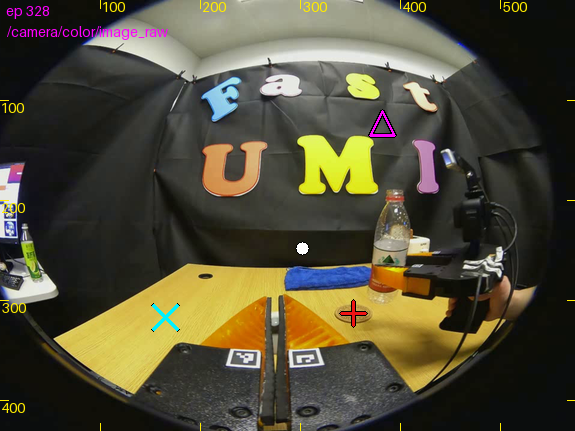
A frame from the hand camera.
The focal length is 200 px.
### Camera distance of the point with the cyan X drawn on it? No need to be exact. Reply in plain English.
Somewhere near 0.27m.

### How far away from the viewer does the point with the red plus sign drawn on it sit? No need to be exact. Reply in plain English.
The point with the red plus sign drawn on it sits about 0.35m away.

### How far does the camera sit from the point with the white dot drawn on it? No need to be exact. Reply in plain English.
Roughly 0.69m.

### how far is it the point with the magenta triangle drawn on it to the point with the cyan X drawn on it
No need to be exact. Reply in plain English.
Looks like 1.07m.

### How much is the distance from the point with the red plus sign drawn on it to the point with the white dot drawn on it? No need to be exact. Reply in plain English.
Roughly 0.37m in a straight line.

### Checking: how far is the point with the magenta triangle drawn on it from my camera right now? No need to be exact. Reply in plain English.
0.69m from the camera.

